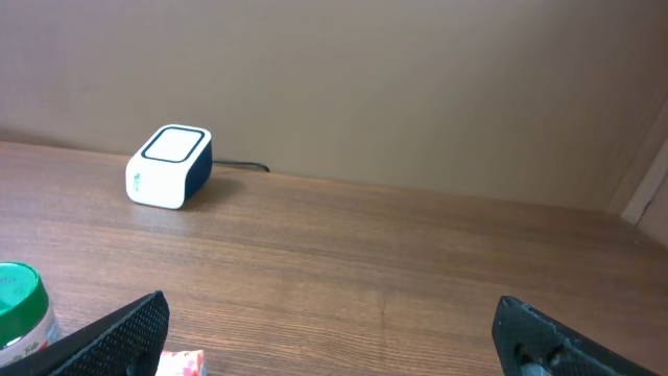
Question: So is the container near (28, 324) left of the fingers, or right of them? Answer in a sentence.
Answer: It's left for the container.

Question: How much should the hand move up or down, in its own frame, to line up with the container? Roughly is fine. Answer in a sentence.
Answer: You need 10 centimeters down.

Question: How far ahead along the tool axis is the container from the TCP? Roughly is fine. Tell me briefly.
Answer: Something like 9 centimeters.

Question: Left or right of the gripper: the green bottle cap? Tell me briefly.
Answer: Easy: left.

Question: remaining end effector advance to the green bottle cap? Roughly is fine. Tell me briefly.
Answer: The green bottle cap: 9 centimeters.

